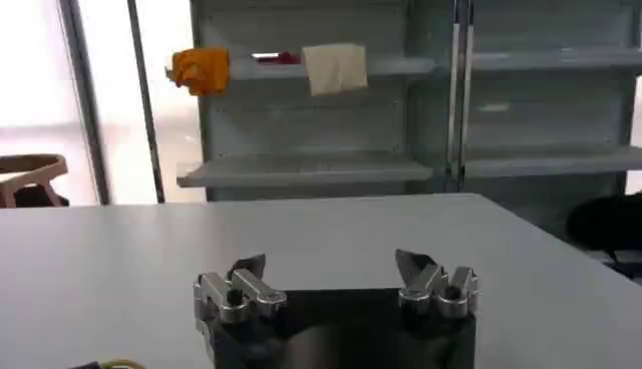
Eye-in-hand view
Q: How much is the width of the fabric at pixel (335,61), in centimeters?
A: 19 cm
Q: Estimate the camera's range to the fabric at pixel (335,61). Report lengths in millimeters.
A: 1078 mm
